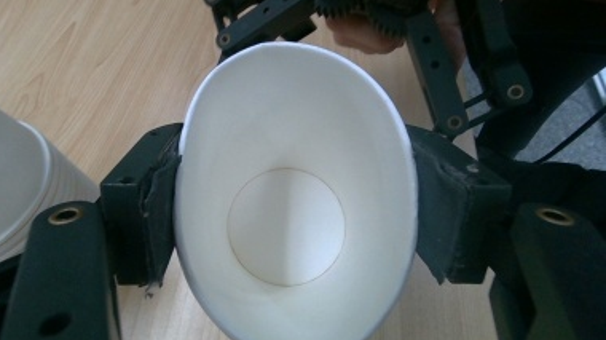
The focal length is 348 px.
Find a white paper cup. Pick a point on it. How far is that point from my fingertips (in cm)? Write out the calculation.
Where the fingertips would meet: pixel (299, 159), depth ≈ 11.2 cm
White paper cup: pixel (297, 200), depth ≈ 11.7 cm
Ahead = object depth − fingertip depth = 11.7 − 11.2 = 0.5 cm
Right of the fingertips ≈ 0.0 cm
Down from the fingertips ≈ 1.4 cm
Total distance = √(ahead² + right² + down²) = √(0.5² + 0.0² + 1.4²) = 1.5 cm
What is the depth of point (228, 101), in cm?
9.7
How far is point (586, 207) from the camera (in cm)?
29.9
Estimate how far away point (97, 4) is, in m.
0.371
